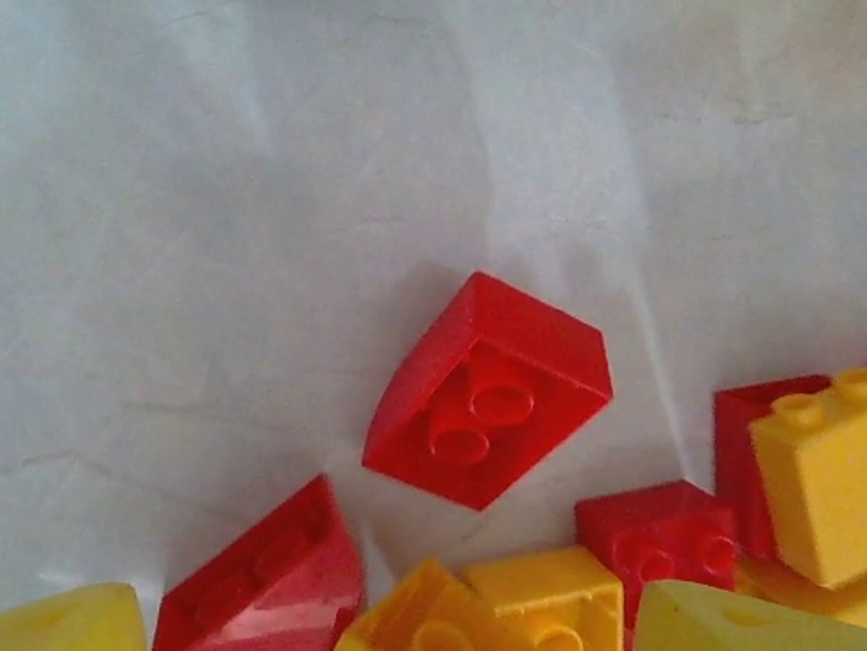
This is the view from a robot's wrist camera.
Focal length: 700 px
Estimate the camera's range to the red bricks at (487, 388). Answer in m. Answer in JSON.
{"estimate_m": 0.142}
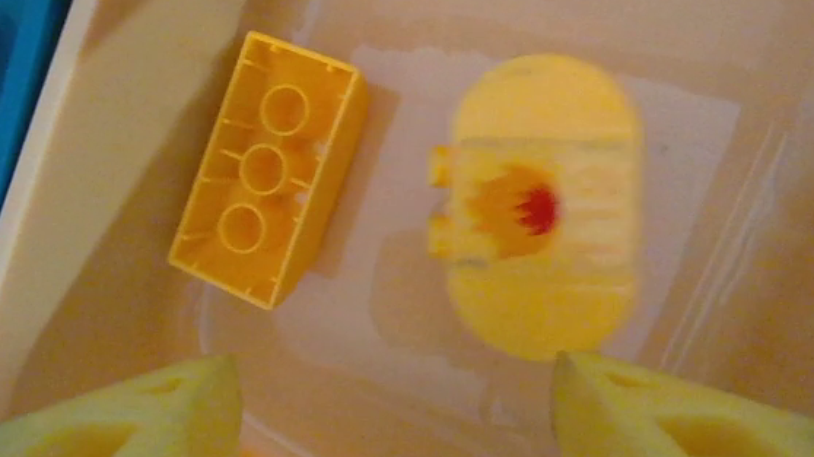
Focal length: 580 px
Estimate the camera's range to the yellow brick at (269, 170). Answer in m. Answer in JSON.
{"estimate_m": 0.144}
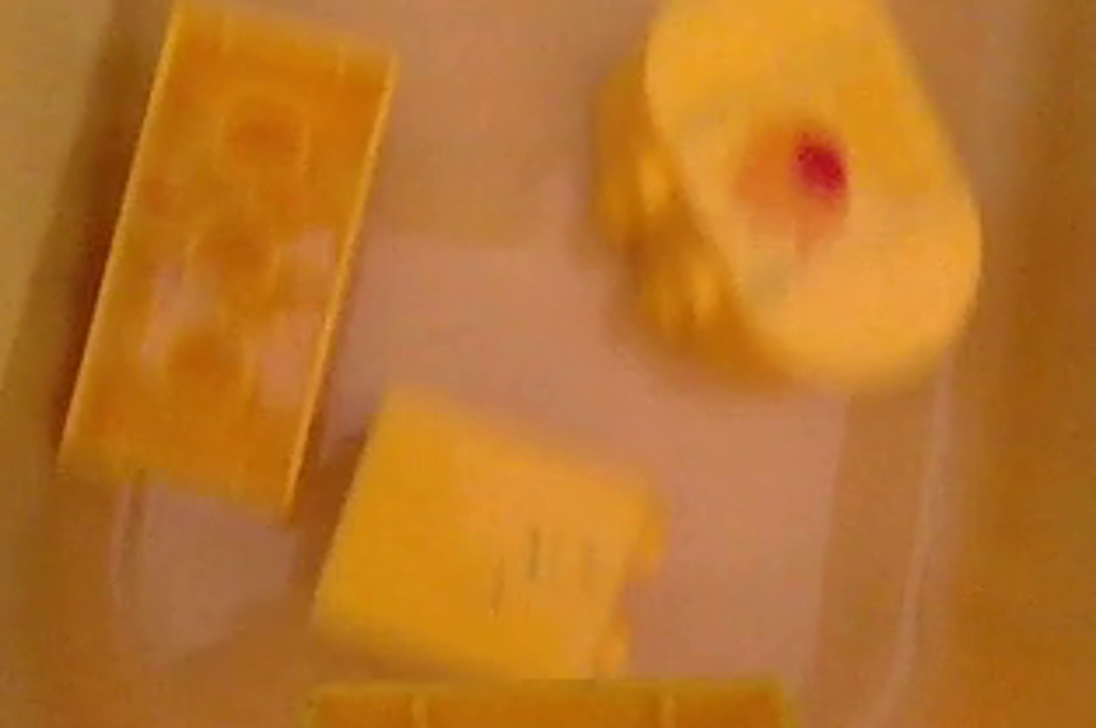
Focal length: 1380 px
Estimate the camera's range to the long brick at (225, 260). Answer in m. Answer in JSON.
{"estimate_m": 0.186}
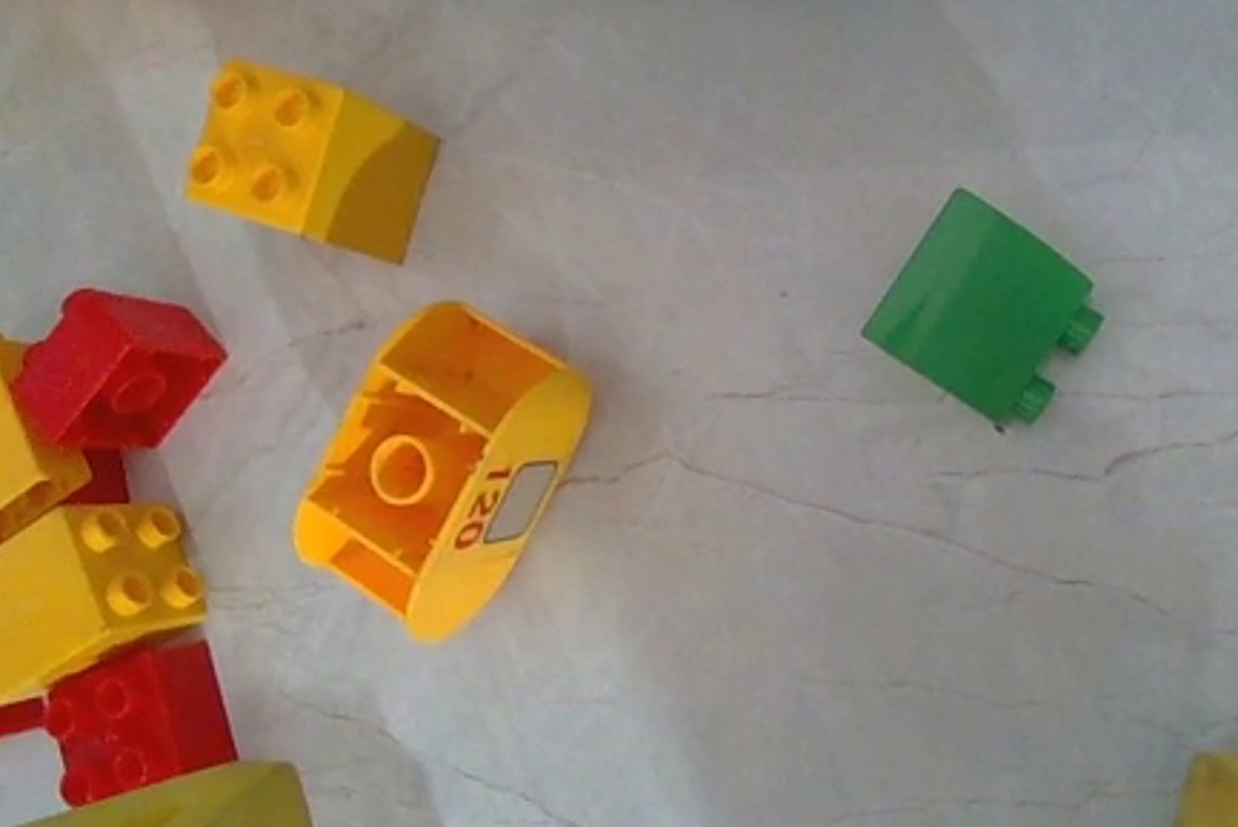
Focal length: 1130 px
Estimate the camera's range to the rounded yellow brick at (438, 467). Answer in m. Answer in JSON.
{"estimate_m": 0.213}
